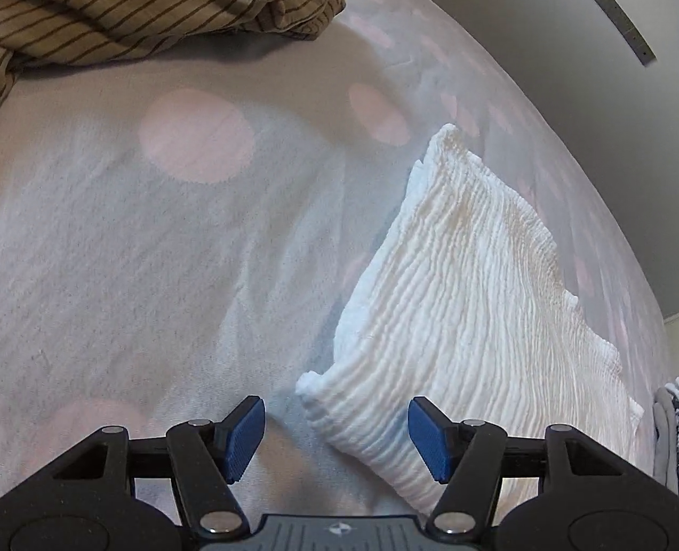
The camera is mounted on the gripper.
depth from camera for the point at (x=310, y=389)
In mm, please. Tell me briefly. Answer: Seen from the camera, the point at (x=310, y=389) lies at a depth of 152 millimetres.
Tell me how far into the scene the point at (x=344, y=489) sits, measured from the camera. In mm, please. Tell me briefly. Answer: In camera coordinates, the point at (x=344, y=489) has a depth of 154 millimetres.
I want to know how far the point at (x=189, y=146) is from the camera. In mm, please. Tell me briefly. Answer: The estimated depth of the point at (x=189, y=146) from the camera is 192 millimetres.
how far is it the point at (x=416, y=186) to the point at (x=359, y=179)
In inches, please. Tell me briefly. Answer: The Euclidean distance from the point at (x=416, y=186) to the point at (x=359, y=179) measures 1.8 inches.
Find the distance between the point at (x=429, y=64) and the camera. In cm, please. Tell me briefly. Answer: The range from the camera to the point at (x=429, y=64) is 48.8 centimetres.
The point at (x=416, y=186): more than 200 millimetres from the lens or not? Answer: Yes.
